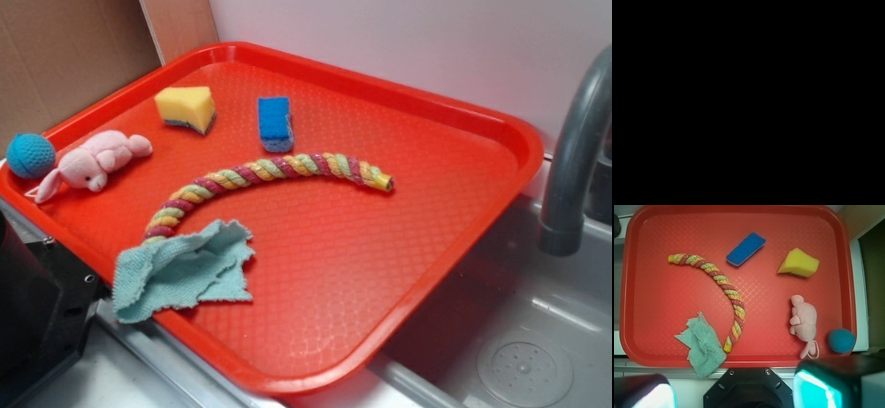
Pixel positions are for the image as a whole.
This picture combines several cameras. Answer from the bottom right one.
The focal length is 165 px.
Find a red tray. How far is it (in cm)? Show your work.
Pixel: (650, 348)
Opposite edges: (621, 286), (853, 286)
Apparent size = 853 - 621 = 232 px
Physical size ~ 41.0 cm
Distance from the camera = focal length * physical size / apparent size = 165 * 41.0 / 232 = 29.2 cm
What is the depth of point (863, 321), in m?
0.29
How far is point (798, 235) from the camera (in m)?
0.30
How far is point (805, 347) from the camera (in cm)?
26.8
